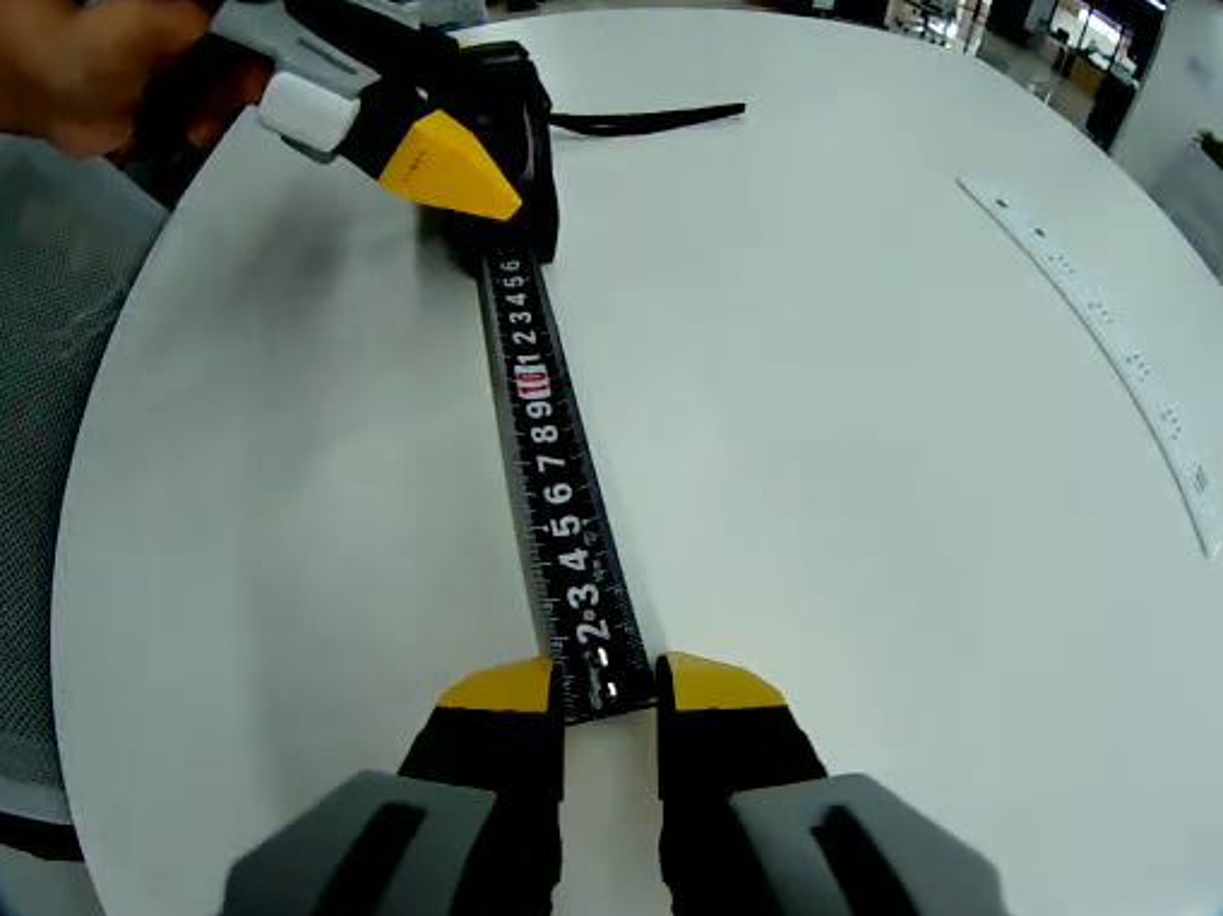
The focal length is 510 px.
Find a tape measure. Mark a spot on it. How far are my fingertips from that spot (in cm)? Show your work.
Where the fingertips would meet: at (630, 651), depth ≈ 12.5 cm
Tape measure: at (573, 570), depth ≈ 12.3 cm
Ahead = object depth - fingertip depth = 12.3 - 12.5 = -0.2 cm
Right of the fingertips ≈ -1.5 cm
Down from the fingertips ≈ -2.4 cm
Straight-line distance = √(ahead² + right² + down²) = √((-0.2)² + (-1.5)² + (-2.4)²) = 2.8 cm
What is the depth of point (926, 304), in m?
0.197
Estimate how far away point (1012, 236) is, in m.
0.237
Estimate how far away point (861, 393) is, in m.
0.171
